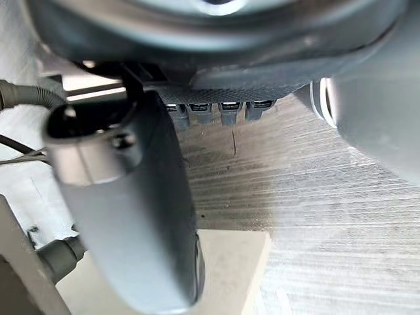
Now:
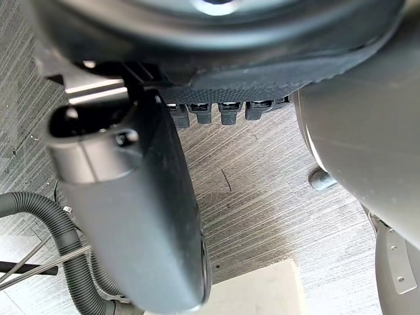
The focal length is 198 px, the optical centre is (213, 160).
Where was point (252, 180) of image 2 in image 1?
[258, 151]
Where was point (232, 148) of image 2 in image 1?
hidden
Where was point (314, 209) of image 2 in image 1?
[306, 197]
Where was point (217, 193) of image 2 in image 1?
[221, 153]
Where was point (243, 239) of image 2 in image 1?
[232, 202]
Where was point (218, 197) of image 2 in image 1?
[222, 157]
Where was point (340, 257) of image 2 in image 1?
[314, 248]
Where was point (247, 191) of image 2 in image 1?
[249, 160]
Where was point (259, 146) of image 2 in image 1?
[276, 119]
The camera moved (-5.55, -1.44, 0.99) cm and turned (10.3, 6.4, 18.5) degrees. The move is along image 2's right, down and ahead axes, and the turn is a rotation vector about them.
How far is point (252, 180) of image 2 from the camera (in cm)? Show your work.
Match in image 1: (258, 151)
Lens distortion: small
With the camera's turn undone = (258, 151) rotated by (-10.3, -6.4, -18.5) degrees = (236, 176)
Parallax in x = 236 - 252 = -16 px
Pixels from centre = 236 - 213 = 23 px
Depth = (focal length · move right - pixels from centre · move ahead) / parallax = (198 · (-5.55) - 23 · 0.99) / (-16) = (-1098.9 - 22.77) / (-16) = -1121.67 / (-16) = 70.1 cm
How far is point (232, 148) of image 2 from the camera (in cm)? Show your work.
Match in image 1: hidden, so can't triangulate
Depth by eye ≈ 69.0 cm
